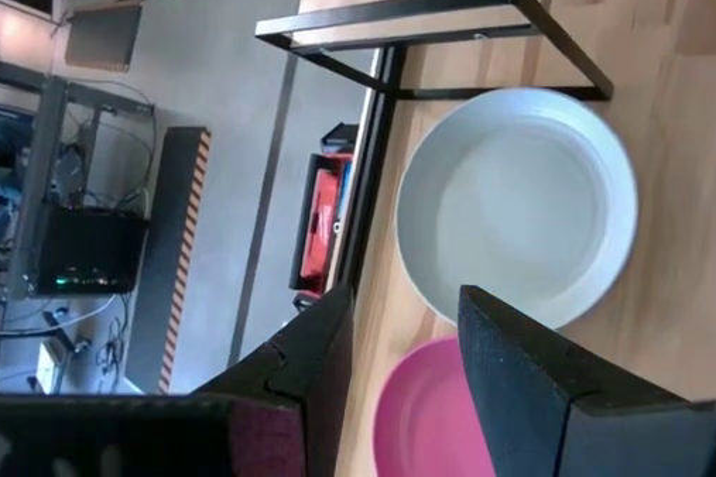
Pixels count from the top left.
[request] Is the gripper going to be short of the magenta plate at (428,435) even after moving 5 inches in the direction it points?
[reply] Yep
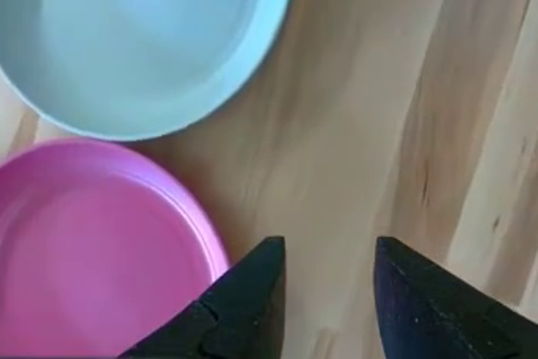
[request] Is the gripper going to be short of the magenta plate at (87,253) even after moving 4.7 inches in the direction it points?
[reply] Yep
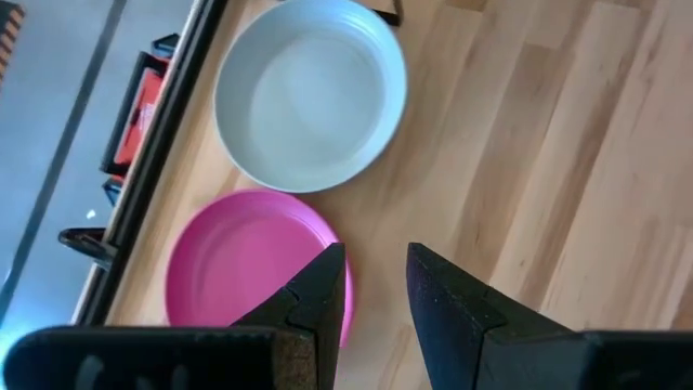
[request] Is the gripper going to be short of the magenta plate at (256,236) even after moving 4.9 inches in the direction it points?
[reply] Yep
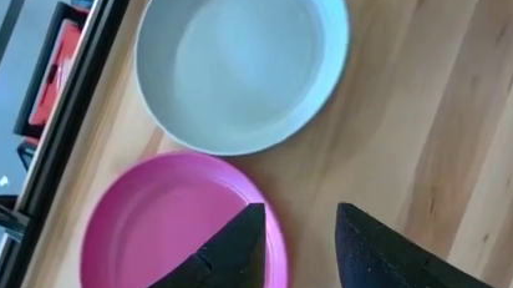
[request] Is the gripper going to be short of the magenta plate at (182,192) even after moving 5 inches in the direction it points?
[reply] Yep
